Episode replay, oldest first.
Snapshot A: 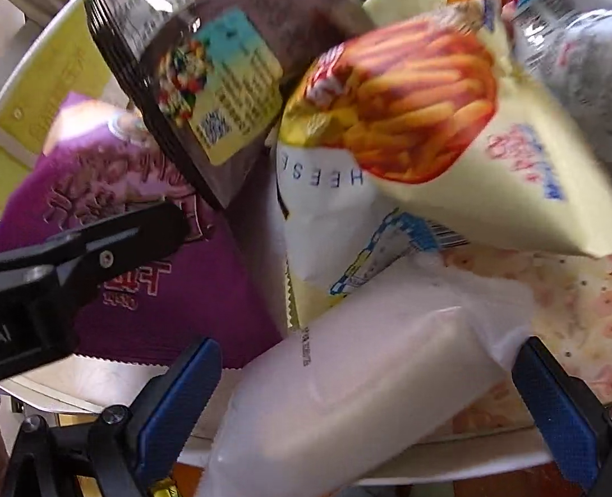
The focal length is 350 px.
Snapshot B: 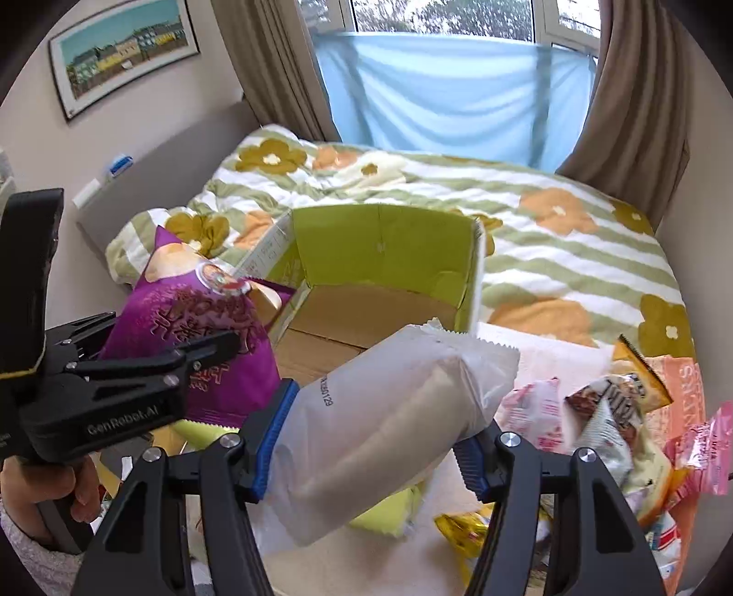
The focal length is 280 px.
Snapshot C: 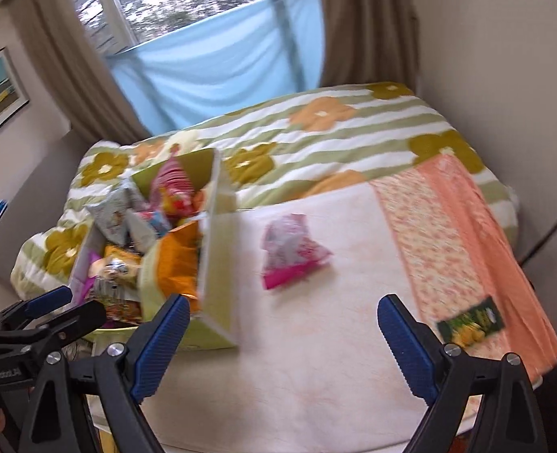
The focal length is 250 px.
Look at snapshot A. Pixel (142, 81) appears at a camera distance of 11.3 cm.
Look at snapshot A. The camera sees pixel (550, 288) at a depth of 11.3 cm.
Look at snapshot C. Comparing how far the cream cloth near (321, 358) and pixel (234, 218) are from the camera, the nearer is the cream cloth near (321, 358).
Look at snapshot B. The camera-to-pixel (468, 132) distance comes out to 104.3 cm.
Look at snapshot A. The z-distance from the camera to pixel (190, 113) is 12.2 cm.
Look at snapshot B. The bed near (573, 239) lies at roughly 63.0 cm from the camera.
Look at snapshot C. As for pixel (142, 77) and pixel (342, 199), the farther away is pixel (142, 77).
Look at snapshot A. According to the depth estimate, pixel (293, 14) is 12.5 cm from the camera.
